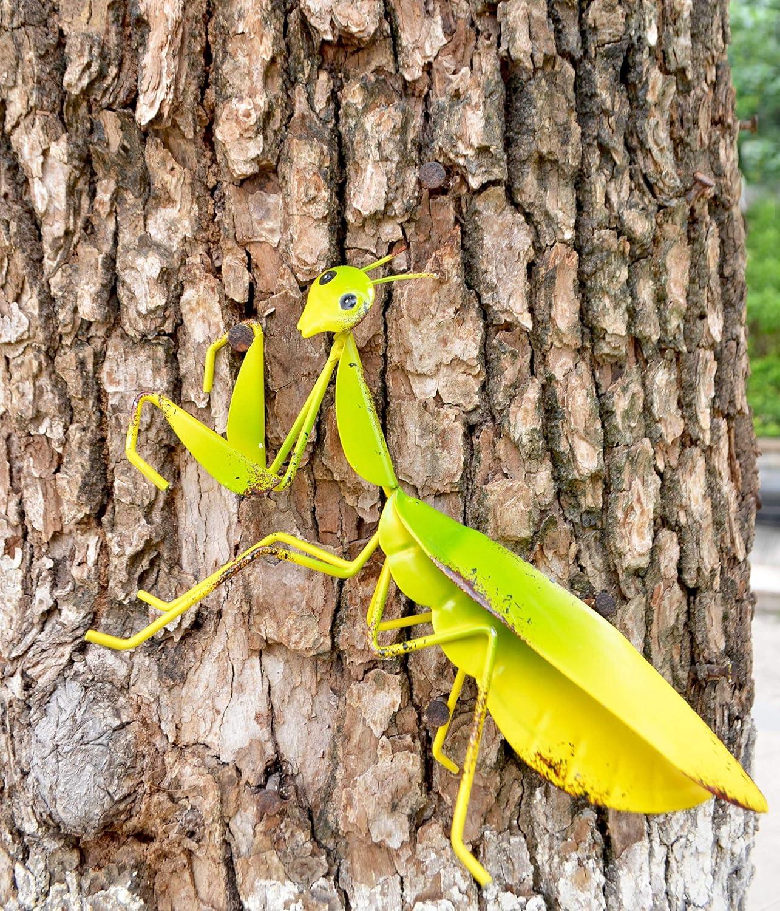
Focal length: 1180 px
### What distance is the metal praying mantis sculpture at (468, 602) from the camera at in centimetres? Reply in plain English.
In this image, the depth of the metal praying mantis sculpture at (468, 602) is roughly 51.0 cm.

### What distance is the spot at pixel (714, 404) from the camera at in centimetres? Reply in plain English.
In this image, the depth of the spot at pixel (714, 404) is roughly 59.8 cm.

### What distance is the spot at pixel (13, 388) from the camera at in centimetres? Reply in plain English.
In this image, the depth of the spot at pixel (13, 388) is roughly 55.4 cm.

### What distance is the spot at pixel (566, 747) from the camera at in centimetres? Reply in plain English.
In this image, the depth of the spot at pixel (566, 747) is roughly 49.7 cm.

